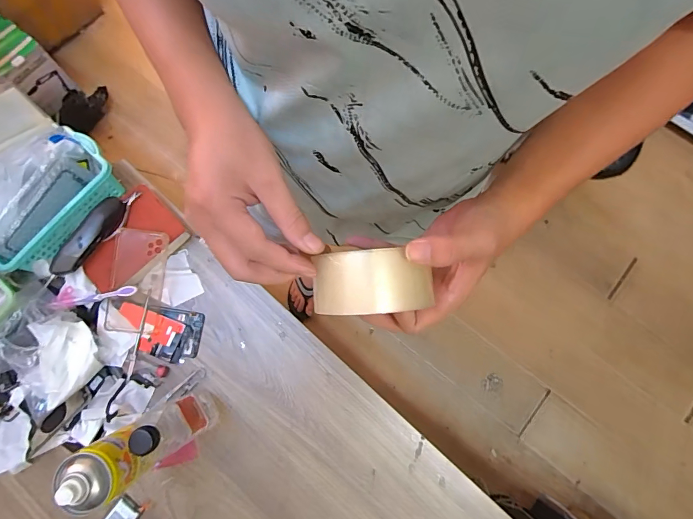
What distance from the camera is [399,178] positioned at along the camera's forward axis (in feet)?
1.102

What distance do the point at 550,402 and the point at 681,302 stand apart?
0.575m

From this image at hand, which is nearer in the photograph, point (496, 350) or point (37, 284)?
point (37, 284)

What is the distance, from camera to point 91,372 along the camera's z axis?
1.896ft

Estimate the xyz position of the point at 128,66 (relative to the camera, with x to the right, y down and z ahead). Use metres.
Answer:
(-0.859, -0.757, 1.514)

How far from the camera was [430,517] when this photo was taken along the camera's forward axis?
59.1 centimetres

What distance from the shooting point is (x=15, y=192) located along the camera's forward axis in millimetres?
560

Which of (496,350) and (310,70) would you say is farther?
(496,350)

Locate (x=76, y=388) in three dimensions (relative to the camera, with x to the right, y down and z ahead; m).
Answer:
(-0.400, 0.191, 0.565)

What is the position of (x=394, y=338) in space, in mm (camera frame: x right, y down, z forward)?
(161, 269, 1370)

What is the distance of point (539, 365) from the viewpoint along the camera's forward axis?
1.356 m

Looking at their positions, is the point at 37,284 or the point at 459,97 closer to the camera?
the point at 459,97

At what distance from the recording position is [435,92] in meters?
0.240

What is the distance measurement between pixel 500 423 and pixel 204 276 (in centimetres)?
111.0

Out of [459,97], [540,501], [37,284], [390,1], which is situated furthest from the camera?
[540,501]

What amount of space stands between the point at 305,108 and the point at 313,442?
499 mm

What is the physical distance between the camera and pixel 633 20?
7.35 inches

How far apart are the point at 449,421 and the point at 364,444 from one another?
0.821 m

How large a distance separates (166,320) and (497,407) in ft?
3.678

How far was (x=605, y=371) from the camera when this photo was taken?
135.9cm

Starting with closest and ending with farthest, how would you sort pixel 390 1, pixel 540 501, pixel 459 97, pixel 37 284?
pixel 390 1 < pixel 459 97 < pixel 37 284 < pixel 540 501

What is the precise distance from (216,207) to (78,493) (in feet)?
1.121

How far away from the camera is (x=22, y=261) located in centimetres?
57.1
